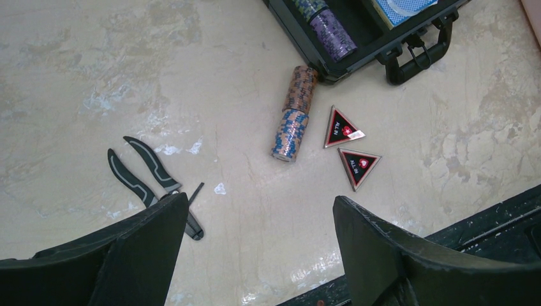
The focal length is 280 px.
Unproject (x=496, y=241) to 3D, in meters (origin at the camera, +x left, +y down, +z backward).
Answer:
(-0.352, 0.138, -0.432)

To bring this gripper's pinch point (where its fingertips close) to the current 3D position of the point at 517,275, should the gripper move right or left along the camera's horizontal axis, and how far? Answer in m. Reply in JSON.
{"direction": "right", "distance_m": 0.045}

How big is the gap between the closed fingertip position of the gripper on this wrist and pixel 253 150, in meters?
0.265

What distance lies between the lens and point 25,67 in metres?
0.389

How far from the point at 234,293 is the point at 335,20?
0.406m

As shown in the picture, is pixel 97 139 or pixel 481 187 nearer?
pixel 97 139

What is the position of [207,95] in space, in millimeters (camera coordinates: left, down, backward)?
(101, -88, -414)

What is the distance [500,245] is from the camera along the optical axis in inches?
16.98

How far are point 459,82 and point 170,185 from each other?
500 millimetres

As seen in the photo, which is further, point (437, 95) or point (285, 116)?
point (437, 95)

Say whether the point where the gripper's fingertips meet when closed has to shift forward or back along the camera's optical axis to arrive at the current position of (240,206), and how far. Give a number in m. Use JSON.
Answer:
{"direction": "forward", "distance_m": 0.248}

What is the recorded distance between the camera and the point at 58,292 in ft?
0.191

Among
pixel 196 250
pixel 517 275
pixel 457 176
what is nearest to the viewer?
pixel 517 275

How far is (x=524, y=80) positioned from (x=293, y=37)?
424mm

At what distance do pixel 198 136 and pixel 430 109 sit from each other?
0.378 metres

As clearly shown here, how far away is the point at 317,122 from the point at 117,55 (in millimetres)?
317

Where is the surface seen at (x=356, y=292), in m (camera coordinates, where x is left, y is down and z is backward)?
(-0.033, 0.055, -0.109)

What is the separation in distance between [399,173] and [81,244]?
43.4 centimetres

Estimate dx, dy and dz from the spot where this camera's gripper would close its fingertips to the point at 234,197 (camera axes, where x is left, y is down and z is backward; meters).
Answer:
(0.050, 0.038, -0.249)

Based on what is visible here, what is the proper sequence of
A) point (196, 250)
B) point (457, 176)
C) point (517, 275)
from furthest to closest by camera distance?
point (457, 176), point (196, 250), point (517, 275)

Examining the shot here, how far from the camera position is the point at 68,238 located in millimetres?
363

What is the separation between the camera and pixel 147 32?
417 mm

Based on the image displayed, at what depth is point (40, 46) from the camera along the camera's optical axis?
0.395 m

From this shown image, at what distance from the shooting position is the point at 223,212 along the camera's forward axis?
1.286 ft

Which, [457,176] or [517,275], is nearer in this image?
[517,275]

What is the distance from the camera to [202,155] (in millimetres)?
400

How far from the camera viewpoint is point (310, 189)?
16.22 inches
